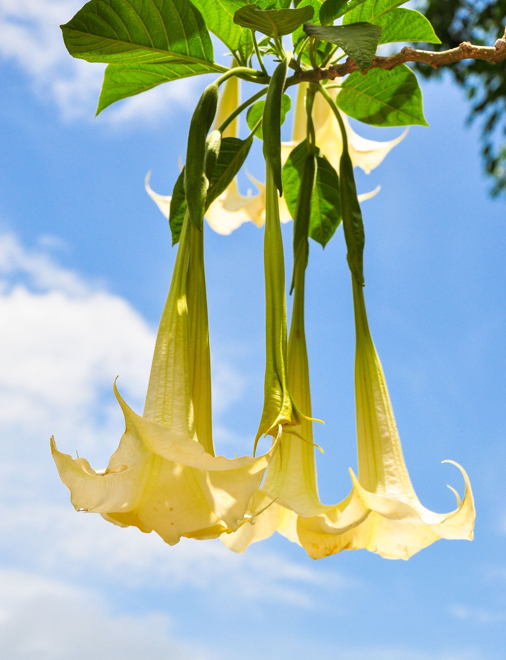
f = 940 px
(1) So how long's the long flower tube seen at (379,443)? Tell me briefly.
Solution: I make the long flower tube seen at (379,443) about 293 millimeters.
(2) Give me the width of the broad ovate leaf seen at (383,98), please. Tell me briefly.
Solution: I'd say 41 millimeters.
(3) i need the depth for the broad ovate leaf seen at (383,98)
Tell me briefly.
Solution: I'd say 694 millimeters.
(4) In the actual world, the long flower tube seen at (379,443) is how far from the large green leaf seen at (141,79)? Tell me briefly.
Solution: About 308 millimeters, straight-line.
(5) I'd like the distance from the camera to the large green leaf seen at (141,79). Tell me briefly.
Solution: 673 millimeters or so.
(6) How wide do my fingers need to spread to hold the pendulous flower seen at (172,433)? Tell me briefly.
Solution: Something like 116 millimeters.
